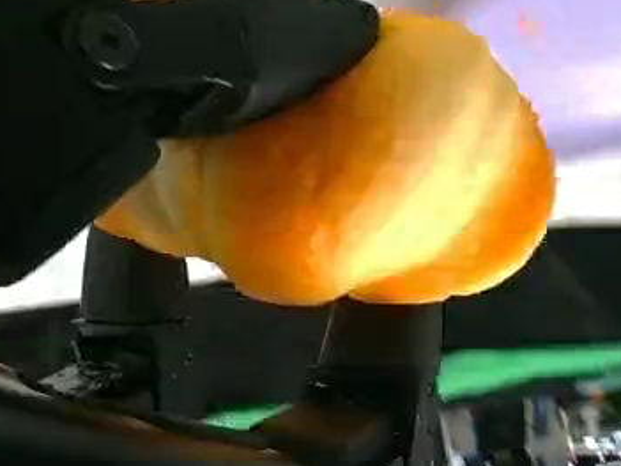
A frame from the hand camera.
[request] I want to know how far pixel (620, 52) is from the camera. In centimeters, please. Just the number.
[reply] 27.0
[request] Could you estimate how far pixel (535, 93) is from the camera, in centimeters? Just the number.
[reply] 28.9
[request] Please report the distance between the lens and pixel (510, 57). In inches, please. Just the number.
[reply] 10.2
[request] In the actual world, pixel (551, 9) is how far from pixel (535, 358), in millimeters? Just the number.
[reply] 680
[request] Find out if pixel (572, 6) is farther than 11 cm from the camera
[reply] Yes
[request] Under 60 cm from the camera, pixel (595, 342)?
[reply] No
